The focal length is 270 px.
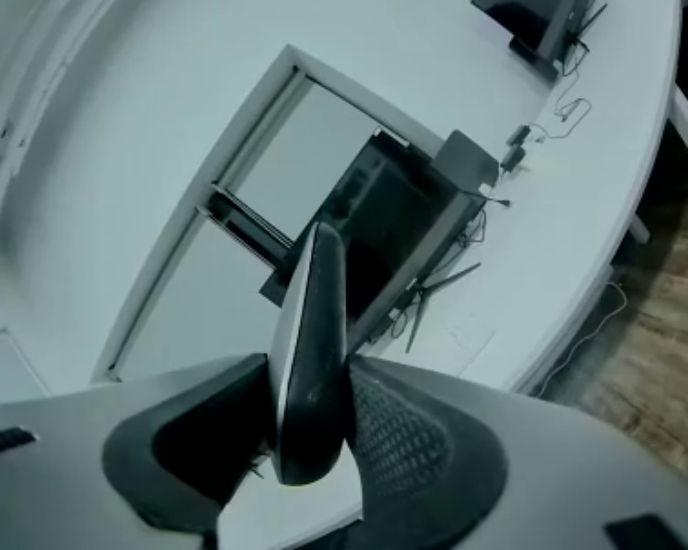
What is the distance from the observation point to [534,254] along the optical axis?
0.554 meters

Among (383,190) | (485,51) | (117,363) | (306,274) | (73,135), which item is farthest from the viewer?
(117,363)

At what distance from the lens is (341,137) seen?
3.690ft

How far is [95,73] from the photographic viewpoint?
0.882 metres

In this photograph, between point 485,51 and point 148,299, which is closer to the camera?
point 485,51

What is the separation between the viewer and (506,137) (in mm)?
919

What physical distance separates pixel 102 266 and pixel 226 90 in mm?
1067

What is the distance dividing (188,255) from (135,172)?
0.477 m

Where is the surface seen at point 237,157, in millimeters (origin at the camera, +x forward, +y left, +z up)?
(1129, 489, 536)

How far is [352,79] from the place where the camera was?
0.894m

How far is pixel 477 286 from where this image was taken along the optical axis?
0.691 meters

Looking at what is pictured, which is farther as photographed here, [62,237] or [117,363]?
[117,363]

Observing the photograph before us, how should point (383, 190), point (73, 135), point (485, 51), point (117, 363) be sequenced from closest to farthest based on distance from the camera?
point (383, 190)
point (485, 51)
point (73, 135)
point (117, 363)

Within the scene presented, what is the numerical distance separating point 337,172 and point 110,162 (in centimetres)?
113.3

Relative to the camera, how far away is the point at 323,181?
116.7 centimetres

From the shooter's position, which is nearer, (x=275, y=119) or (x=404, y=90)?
(x=404, y=90)

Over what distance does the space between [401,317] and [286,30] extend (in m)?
1.241

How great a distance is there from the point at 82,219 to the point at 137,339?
0.735m

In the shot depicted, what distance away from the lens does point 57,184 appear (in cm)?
101.0

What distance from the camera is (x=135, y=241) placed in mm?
1053

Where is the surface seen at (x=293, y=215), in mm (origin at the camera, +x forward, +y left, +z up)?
(1201, 224, 264)

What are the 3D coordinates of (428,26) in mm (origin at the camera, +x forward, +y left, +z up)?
(840, -384, 987)

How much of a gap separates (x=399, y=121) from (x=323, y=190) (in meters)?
0.441
